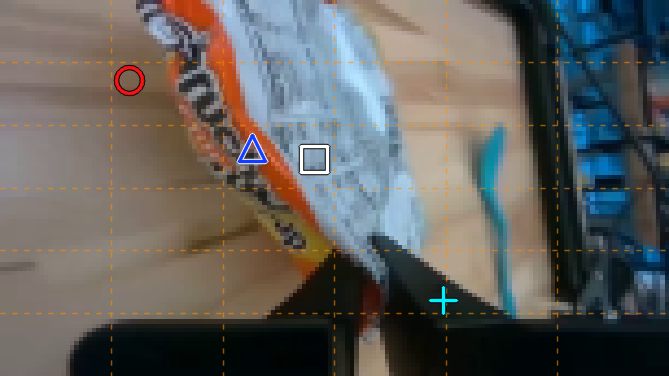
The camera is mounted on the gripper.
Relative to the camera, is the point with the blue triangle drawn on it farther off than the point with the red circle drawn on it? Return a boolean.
false
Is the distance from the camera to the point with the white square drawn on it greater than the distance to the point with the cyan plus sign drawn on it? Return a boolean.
true
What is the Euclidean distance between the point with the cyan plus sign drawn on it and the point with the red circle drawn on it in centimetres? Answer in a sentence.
The real-world distance between the point with the cyan plus sign drawn on it and the point with the red circle drawn on it is approximately 11 centimetres.
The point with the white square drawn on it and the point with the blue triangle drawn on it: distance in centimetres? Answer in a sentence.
The point with the white square drawn on it and the point with the blue triangle drawn on it sit about 2 centimetres from each other.
